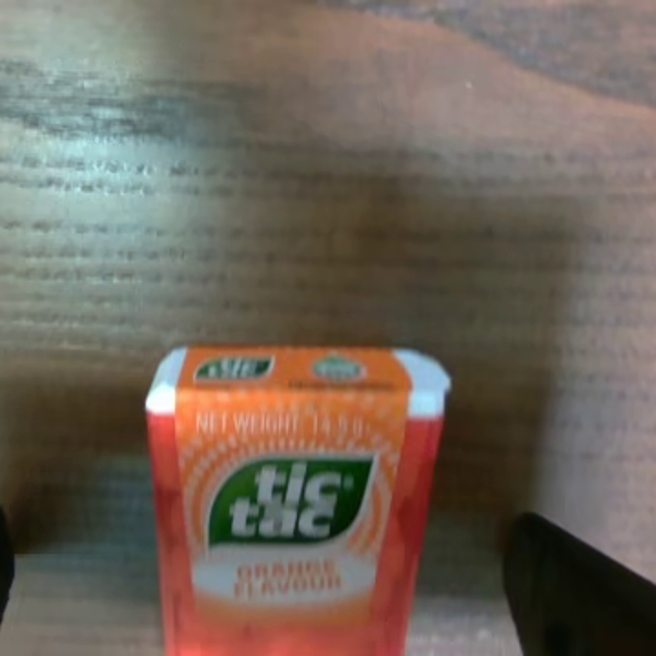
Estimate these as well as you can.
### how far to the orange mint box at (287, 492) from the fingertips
0.9 inches

